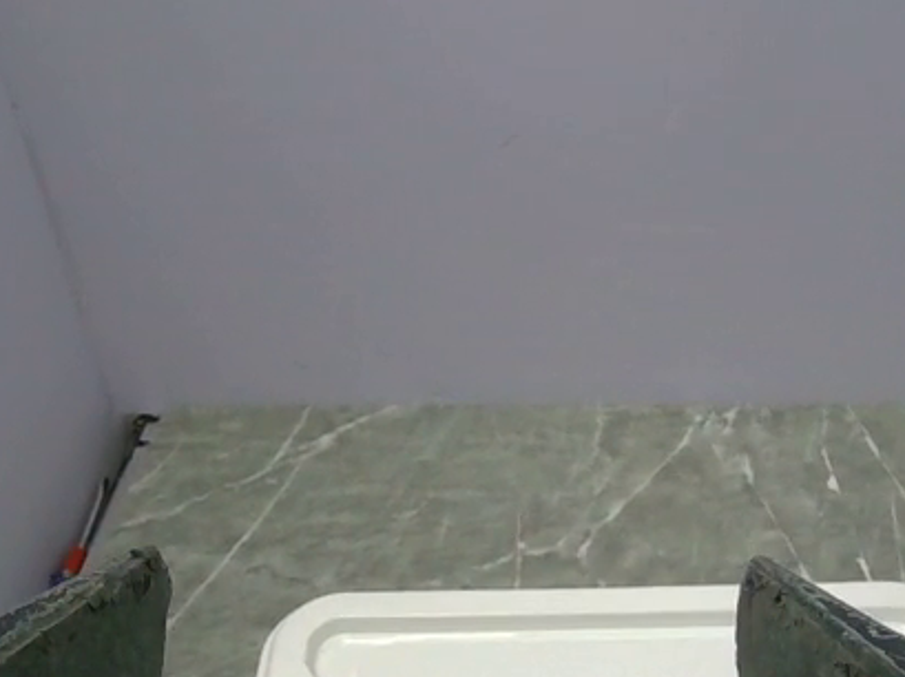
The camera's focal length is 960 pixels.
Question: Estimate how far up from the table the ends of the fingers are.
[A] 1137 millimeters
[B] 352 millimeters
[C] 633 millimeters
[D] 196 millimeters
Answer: B

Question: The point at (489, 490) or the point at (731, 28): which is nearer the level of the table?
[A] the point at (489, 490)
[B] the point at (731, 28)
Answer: A

